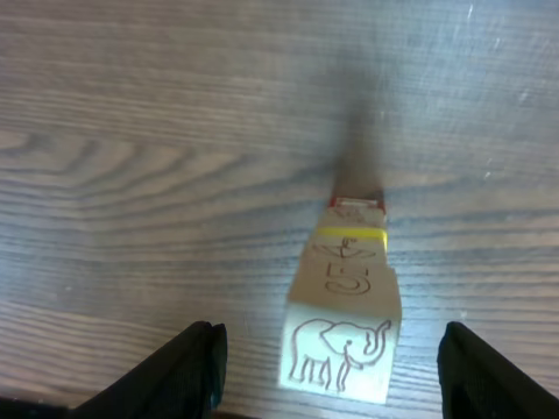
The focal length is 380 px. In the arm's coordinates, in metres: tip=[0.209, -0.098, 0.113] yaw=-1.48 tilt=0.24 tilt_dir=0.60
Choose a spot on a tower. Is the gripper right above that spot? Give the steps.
Tower: pixel (341, 338)
Spot straight below the gripper: (319, 327)
Gap right in the image ~ 0.007 m
Gap up in the image ~ -0.003 m
Image right, in the arm's axes = (cos(yaw), sin(yaw)) = (cos(-1.48), sin(-1.48)) = (0.091, -0.996)
Image up, in the arm's axes = (-sin(yaw), cos(yaw)) = (0.996, 0.091)
Move = gap right * image right + gap up * image up = 0.007 * (0.091, -0.996) + (-0.003) * (0.996, 0.091) = (-0.002, -0.007) m
Goal = tip + move = (0.209, -0.098) + (-0.002, -0.007) = (0.207, -0.105) m
Distance to move = sqrt((-0.002)**2 + (-0.007)**2) = 0.007 m
Lined up (within 0.02 m)? 0.007 < 0.02, so yes
